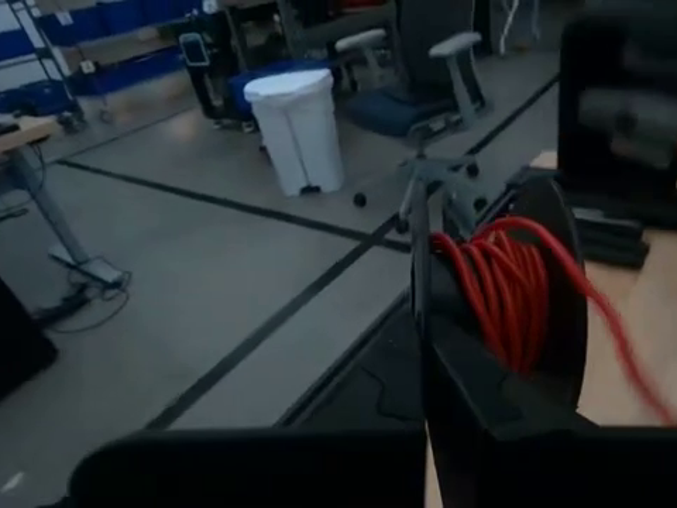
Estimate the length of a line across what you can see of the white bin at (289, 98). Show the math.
True size ≈ 39.6 cm
Edges: (262, 137), (336, 128)
Size in the image = √((336 - 262)² + (137 - 128)²) = 75 px
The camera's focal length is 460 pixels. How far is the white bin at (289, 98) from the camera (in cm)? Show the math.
Depth = focal length × true size / size in the image = 460 × 39.6 / 75 = 242.9 cm
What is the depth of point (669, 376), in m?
0.351
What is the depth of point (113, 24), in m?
4.429
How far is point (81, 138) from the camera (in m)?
4.396
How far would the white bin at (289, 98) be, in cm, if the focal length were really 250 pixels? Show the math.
Depth = focal length × true size / size in the image = 250 × 39.6 / 75 = 132.0 cm
